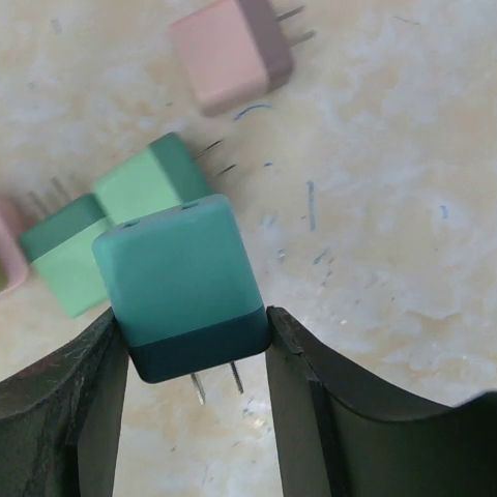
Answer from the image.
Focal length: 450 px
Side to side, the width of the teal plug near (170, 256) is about 4 cm.
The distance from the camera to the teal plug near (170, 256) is 12 cm.
